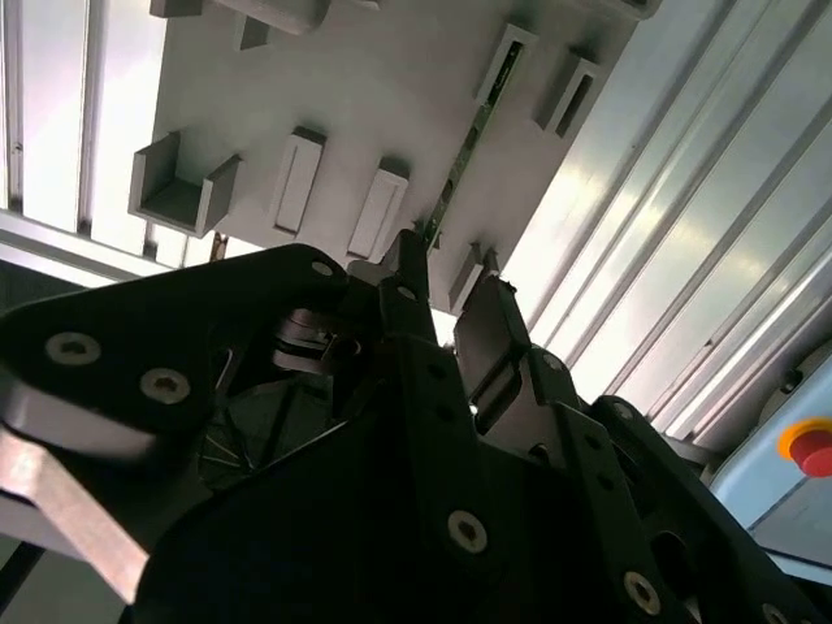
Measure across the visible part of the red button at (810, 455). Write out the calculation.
Real size ≈ 2.8 cm
Edge pixels: (810, 430), (810, 476)
Size in pixels = 476 - 430 = 46 px
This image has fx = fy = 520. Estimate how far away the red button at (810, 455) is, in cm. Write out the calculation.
Depth = focal length · real size / size in pixels = 520 · 2.8 / 46 = 31.7 cm
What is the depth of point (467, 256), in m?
0.300
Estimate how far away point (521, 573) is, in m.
0.069
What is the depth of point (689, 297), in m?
0.322
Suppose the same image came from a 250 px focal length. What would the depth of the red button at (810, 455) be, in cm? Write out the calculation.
Depth = focal length · real size / size in pixels = 250 · 2.8 / 46 = 15.2 cm
